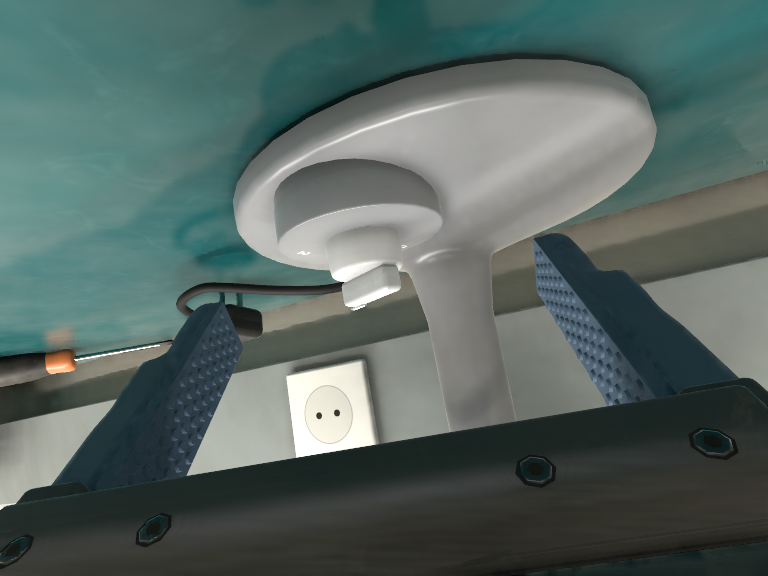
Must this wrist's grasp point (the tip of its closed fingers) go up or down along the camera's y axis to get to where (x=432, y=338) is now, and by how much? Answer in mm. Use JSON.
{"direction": "down", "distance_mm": 23}

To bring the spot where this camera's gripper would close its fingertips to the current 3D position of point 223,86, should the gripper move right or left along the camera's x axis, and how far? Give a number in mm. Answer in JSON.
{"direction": "left", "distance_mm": 48}

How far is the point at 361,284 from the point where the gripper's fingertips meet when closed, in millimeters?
36

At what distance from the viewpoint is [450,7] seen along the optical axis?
5.00 inches

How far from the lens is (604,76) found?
16.0 centimetres

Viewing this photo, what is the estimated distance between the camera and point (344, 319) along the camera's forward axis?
47.7cm

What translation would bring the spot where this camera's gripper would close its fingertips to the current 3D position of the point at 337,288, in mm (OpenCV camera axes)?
(-27, -2, 131)

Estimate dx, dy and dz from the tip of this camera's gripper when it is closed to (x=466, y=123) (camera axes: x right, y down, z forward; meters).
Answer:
(0.029, -0.058, 0.002)

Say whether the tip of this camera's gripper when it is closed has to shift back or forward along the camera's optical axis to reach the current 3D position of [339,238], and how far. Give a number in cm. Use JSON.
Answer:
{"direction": "forward", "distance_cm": 2.8}

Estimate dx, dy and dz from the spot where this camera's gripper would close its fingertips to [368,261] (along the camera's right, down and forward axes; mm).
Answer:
(-4, -13, 24)

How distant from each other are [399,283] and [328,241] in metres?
0.03

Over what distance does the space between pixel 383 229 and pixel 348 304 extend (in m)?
0.04

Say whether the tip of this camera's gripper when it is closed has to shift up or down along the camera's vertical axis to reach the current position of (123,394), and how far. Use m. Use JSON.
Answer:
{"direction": "down", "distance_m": 0.024}

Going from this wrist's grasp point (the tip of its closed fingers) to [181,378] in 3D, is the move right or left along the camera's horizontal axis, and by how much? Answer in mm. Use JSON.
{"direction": "left", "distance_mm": 51}

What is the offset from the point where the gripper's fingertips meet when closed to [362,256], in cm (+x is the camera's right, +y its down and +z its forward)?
(-0.7, -1.5, 2.4)

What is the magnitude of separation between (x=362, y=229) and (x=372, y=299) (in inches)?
1.18

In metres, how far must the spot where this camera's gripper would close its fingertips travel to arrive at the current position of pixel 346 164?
0.05

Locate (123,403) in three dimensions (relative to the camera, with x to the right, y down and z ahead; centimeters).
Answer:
(-6.4, 2.8, 11.2)

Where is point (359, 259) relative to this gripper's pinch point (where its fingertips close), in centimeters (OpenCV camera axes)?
(-0.8, -1.4, 2.4)

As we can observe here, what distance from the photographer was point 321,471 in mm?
63
